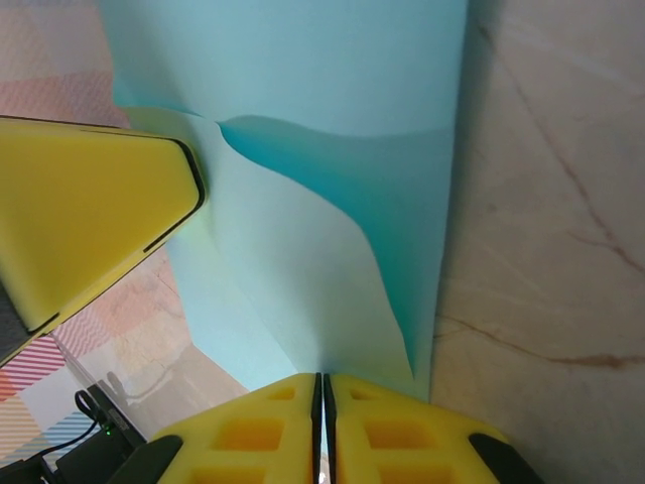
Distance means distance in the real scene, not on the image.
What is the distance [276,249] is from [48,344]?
0.709 m

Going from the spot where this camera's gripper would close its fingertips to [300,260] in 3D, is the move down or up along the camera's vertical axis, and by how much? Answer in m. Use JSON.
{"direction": "up", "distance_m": 0.032}

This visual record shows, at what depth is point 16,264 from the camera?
65 millimetres

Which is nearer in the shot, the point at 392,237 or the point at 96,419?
the point at 392,237

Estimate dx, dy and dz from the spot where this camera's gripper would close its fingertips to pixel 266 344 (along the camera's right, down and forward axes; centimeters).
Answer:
(-1.6, -0.7, 1.6)

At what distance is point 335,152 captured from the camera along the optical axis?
0.064 meters

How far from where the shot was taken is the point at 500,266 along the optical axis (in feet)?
0.172

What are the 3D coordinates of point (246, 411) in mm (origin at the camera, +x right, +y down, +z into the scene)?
(-13, 30, 70)

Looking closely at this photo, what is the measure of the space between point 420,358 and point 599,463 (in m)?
0.028

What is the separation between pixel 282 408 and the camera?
0.071 meters

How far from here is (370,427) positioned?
67mm

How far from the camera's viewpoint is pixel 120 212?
7.5 cm

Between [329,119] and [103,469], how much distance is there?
46.4 centimetres

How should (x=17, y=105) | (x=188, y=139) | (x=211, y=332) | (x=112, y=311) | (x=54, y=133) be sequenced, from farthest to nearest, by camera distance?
(x=112, y=311), (x=17, y=105), (x=211, y=332), (x=188, y=139), (x=54, y=133)

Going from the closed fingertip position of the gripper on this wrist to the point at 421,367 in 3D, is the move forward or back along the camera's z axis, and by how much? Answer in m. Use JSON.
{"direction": "back", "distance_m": 0.022}

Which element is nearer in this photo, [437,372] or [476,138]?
[476,138]

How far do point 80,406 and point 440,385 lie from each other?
0.540m

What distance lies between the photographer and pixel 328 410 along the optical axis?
0.086 meters

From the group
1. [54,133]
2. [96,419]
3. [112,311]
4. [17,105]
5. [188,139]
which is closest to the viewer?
[54,133]

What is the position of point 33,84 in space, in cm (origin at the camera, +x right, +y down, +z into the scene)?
(-11.2, -6.3, 15.5)

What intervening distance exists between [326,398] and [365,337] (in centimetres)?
2.1

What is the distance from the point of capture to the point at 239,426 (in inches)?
2.69

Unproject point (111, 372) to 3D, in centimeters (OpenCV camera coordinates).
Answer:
(-18.2, 11.3, 34.6)

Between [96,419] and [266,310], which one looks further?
[96,419]

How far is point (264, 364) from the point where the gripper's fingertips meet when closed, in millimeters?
29

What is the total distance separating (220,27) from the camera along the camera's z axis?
0.069m

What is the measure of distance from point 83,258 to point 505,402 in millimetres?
76
